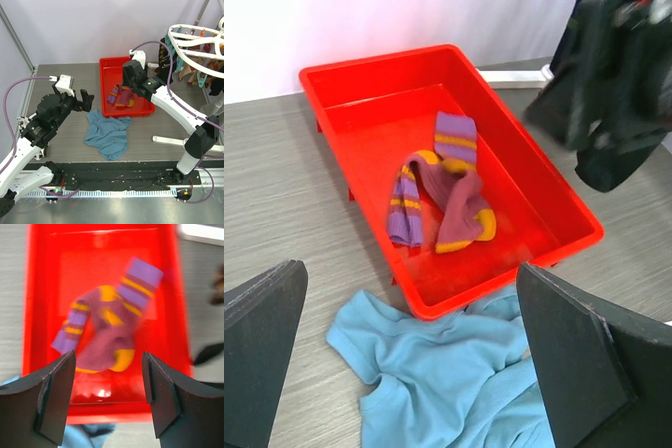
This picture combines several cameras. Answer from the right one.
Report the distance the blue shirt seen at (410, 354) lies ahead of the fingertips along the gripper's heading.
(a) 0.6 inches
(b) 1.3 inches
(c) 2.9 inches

c

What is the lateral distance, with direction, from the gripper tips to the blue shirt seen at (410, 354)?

0.3 inches left

